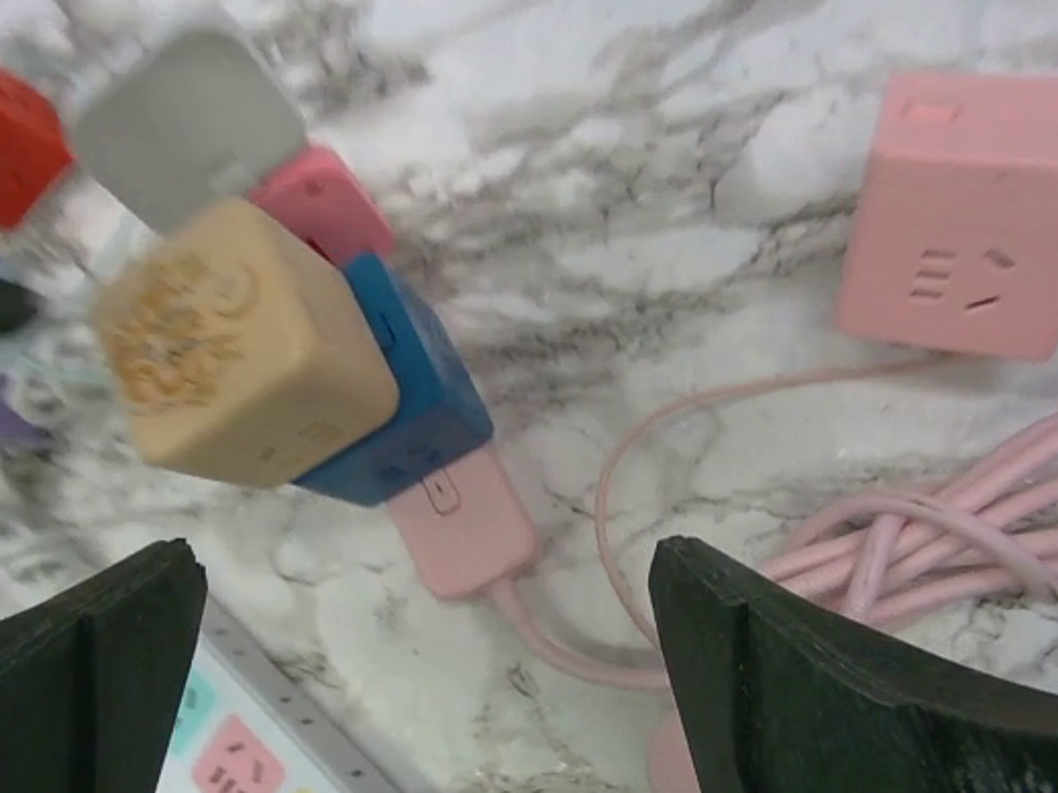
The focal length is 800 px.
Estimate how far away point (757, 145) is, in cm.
30.1
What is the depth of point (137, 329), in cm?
20.8
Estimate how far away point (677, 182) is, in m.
0.310
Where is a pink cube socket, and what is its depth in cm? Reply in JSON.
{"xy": [975, 249], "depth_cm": 21.2}
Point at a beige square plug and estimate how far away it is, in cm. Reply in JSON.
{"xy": [245, 361], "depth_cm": 19.4}
